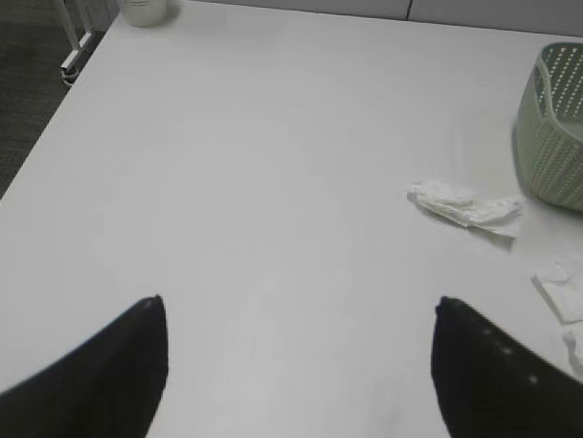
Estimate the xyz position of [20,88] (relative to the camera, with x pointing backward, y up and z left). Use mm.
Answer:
(-1436, 397, 825)

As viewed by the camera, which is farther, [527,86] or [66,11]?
[66,11]

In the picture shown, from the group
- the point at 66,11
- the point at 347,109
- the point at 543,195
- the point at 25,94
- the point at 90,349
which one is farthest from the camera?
the point at 25,94

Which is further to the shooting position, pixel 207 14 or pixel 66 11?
pixel 66 11

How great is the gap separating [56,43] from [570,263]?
1.674 m

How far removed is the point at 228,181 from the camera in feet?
1.501

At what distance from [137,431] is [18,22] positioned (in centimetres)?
193.5

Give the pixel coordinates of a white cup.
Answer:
(143, 5)

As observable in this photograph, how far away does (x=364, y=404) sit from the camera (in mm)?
341

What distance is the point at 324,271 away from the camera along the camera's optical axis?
40.4 cm

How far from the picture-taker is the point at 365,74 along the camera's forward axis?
570mm

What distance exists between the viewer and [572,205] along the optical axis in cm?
43.8

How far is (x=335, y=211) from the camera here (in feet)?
1.454

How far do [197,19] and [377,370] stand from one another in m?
0.495

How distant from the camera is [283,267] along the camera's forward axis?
1.325 feet

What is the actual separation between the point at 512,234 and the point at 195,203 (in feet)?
0.936

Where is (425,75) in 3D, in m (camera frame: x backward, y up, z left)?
(-0.576, 0.176, -0.165)

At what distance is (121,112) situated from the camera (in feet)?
1.660
